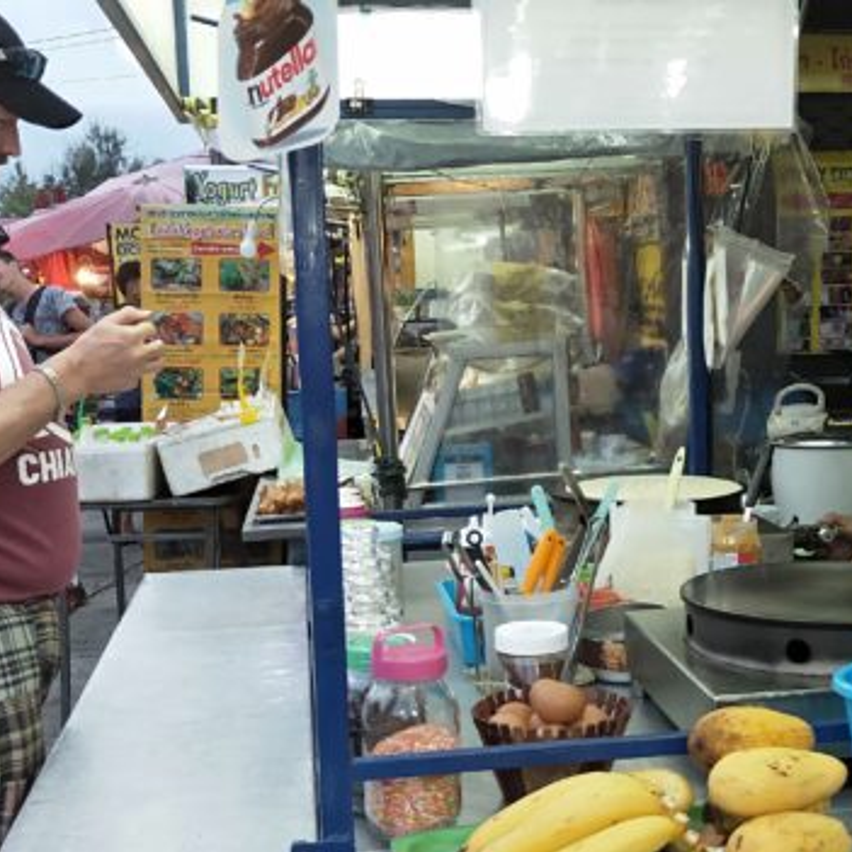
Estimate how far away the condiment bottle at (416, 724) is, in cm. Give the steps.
Opposite edges: (404, 624), (415, 833)
Physical span ≈ 28.0 cm
Span in the image = √((415 - 404)² + (833 - 624)²) = 209 px
Focal length ≈ 1350 px
Distance = focal length × physical span / span in the image = 1350 × 28.0 / 209 = 180.9 cm
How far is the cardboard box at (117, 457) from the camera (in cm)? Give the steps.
Opposite edges: (75, 462), (158, 462)
Physical span ≈ 32.5 cm
Span in the image = 158 - 75 = 83 px
Distance = focal length × physical span / span in the image = 1350 × 32.5 / 83 = 528.6 cm
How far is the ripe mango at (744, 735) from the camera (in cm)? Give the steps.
Opposite edges: (687, 749), (810, 724)
Physical span ≈ 15.4 cm
Span in the image = √((810 - 687)² + (749 - 724)²) = 126 px
Distance = focal length × physical span / span in the image = 1350 × 15.4 / 126 = 165.0 cm
